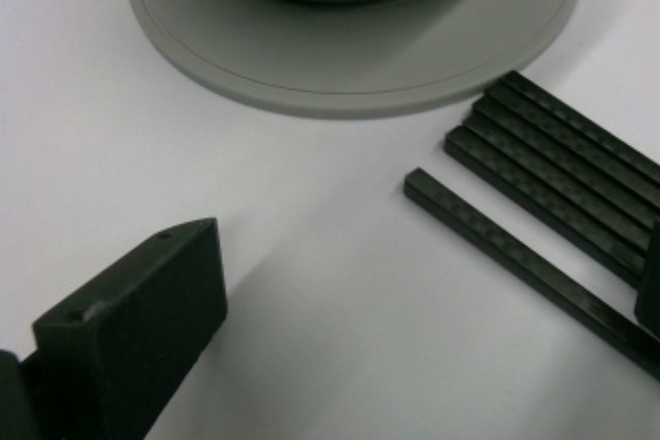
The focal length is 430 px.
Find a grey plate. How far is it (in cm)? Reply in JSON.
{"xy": [272, 77], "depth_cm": 12.1}
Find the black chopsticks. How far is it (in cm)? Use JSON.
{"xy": [566, 179], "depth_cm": 10.7}
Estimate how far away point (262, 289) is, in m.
0.098
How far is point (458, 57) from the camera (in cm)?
12.4
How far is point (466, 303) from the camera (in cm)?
9.7
